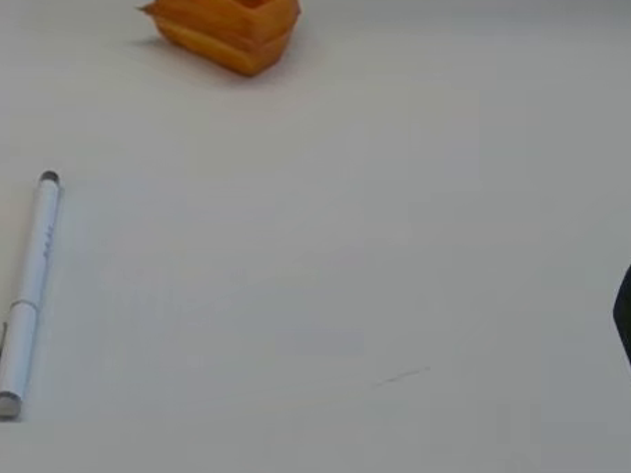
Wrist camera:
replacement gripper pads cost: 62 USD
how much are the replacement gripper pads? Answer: The replacement gripper pads cost 62 USD.
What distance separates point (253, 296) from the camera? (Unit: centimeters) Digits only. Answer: 31.2
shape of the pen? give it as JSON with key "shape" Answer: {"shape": "long thin cylinder"}
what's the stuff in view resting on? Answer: a plain pale tabletop
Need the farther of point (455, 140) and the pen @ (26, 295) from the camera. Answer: point (455, 140)
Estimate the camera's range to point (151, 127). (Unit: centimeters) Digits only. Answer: 42.0
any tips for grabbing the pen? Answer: Grip it gently across the middle of its barrel so it doesn't roll away.
